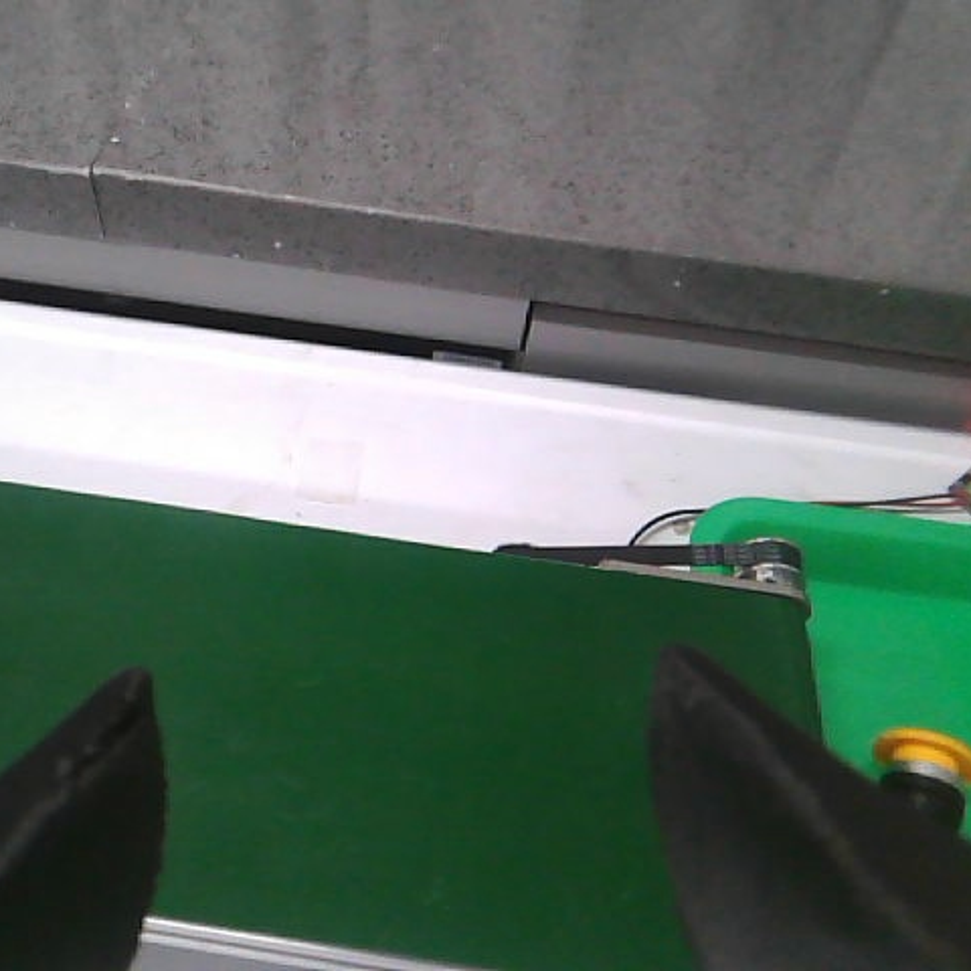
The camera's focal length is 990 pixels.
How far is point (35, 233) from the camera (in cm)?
52.4
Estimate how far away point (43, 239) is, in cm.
52.7
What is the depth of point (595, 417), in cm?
52.5
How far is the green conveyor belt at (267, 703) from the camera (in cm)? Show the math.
Physical size ≈ 13.8 cm
Endpoints: (236, 924), (292, 529)
Size in pixels = sqrt((292 - 236)^2 + (924 - 529)^2) = 399 px
Distance = focal length * physical size / size in pixels = 990 * 13.8 / 399 = 34.2 cm
